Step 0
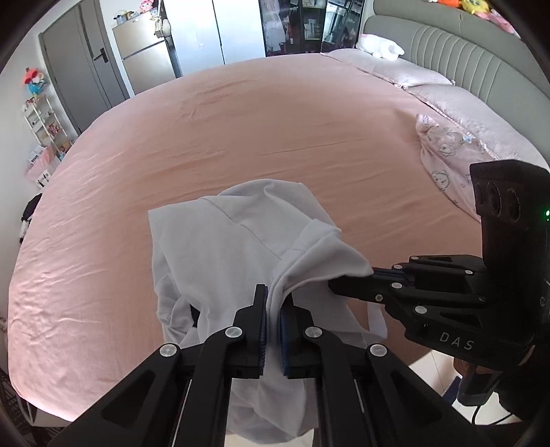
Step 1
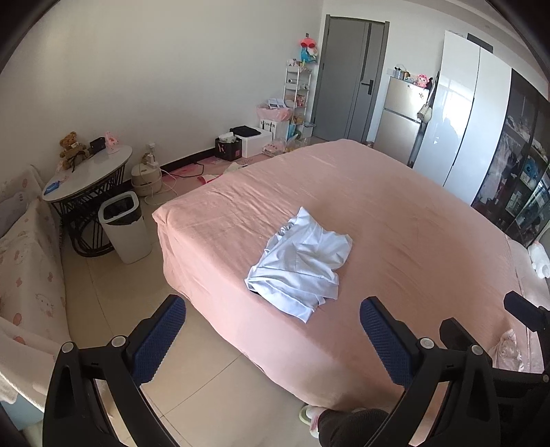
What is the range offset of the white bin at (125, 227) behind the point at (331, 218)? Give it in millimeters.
151
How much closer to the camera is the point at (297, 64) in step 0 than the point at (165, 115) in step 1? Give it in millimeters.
570
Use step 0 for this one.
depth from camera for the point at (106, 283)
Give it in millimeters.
226
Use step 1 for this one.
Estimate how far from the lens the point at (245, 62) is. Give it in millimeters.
1512
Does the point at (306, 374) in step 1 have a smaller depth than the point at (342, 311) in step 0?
no
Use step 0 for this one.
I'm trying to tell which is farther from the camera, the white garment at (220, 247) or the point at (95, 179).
point at (95, 179)
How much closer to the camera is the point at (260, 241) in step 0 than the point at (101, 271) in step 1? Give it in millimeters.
686
